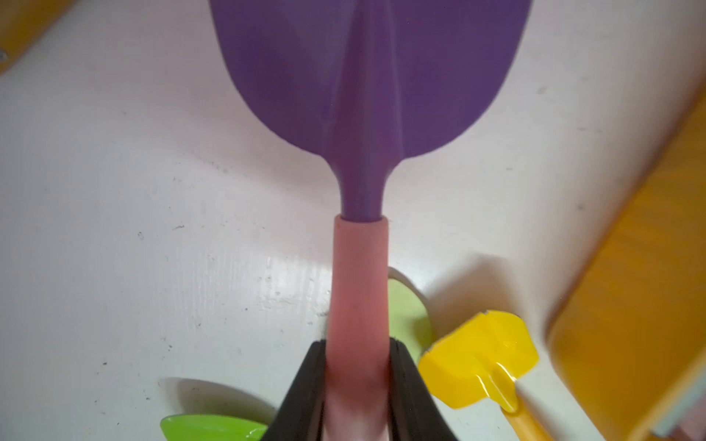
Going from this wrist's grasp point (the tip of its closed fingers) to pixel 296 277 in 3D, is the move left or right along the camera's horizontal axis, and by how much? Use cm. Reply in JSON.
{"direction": "left", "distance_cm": 3.5}

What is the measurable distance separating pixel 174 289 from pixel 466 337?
0.181 m

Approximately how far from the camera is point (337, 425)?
0.076 meters

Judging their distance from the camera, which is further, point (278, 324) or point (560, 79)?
point (278, 324)

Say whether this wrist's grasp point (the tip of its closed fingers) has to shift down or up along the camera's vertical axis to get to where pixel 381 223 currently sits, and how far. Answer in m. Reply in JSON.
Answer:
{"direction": "up", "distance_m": 0.048}

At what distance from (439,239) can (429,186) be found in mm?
31

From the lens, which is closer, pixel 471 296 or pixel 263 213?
pixel 263 213

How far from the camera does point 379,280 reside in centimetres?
7.8

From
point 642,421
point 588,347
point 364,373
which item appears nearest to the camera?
point 364,373

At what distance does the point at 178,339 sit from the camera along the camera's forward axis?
0.523 feet

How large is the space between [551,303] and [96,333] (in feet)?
0.966

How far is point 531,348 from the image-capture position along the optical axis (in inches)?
6.28

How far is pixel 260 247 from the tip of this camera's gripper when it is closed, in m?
0.079

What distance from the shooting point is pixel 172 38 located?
10.9 centimetres

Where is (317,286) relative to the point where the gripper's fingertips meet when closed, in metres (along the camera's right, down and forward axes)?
(-0.023, -0.010, 0.058)

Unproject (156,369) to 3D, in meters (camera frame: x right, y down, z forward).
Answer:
(-0.133, 0.097, 0.166)

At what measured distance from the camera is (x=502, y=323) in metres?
0.150

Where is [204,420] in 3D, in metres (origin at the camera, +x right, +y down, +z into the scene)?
(-0.099, 0.126, 0.162)

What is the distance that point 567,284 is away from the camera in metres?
0.160

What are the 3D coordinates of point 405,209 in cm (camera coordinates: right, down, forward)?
(2.9, -0.4, 13.9)

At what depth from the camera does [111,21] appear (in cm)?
10.6

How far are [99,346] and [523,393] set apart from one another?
1.000ft

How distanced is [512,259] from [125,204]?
0.222 metres

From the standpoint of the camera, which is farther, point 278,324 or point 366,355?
point 278,324

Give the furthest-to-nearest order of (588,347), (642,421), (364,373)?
(588,347) → (642,421) → (364,373)

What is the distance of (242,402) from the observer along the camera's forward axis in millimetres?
180

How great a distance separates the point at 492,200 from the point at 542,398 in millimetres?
174
